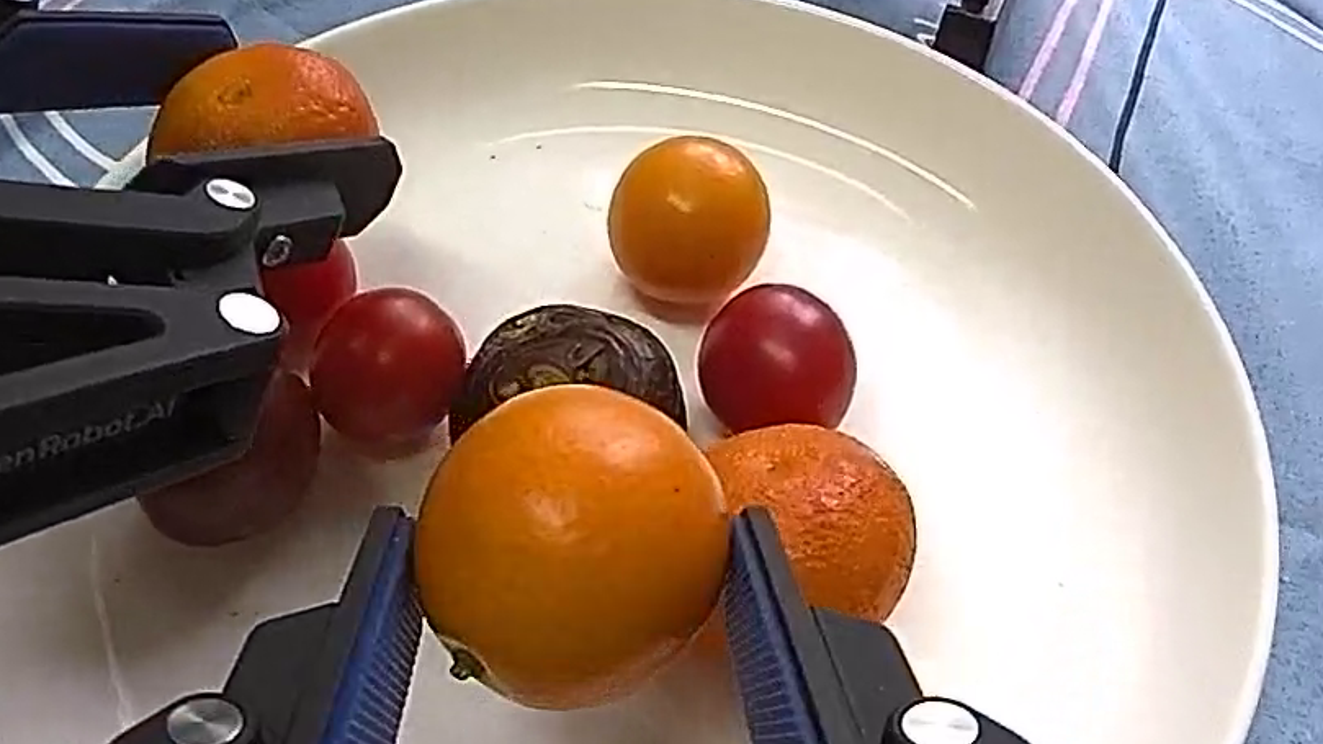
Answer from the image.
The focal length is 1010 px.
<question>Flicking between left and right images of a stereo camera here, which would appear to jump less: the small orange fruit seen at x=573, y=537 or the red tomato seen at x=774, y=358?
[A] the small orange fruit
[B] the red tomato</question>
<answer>B</answer>
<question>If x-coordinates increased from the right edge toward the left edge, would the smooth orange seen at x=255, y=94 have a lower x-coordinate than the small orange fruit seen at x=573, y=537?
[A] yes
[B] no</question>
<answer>B</answer>
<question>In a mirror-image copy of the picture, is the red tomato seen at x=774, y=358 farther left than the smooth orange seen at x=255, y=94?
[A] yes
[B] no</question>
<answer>A</answer>
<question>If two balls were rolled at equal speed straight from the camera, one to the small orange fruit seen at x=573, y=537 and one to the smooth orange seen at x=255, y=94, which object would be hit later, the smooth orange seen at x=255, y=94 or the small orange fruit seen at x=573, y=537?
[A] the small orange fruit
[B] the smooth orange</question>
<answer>B</answer>
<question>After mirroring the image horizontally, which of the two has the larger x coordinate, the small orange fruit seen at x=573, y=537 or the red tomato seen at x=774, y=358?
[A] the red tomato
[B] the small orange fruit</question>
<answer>B</answer>
